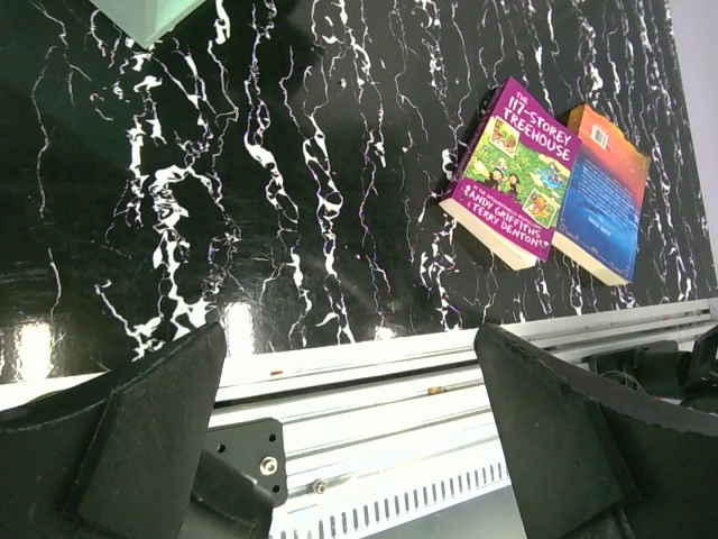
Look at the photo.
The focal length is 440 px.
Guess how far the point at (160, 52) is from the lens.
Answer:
35.9 cm
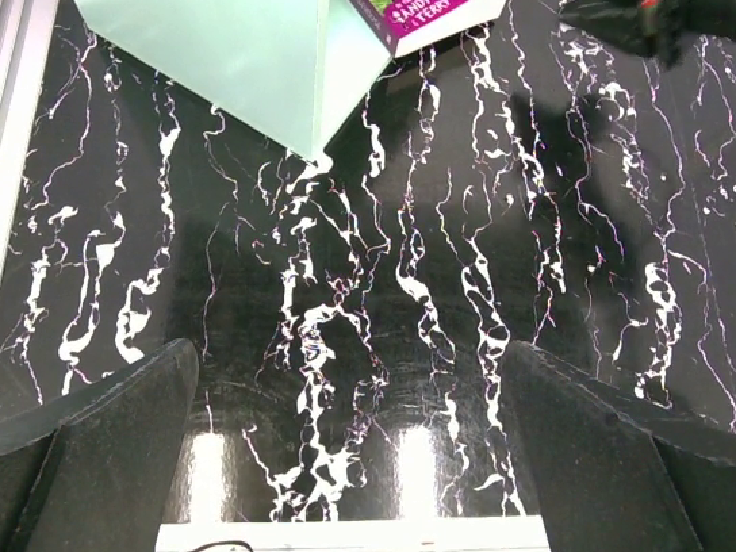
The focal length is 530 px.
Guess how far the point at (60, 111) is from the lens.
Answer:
44.2 cm
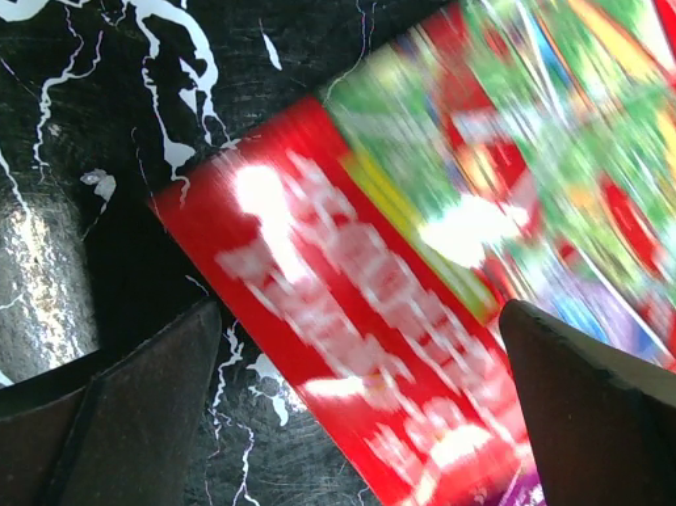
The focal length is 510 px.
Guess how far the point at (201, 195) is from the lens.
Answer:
14.4 cm
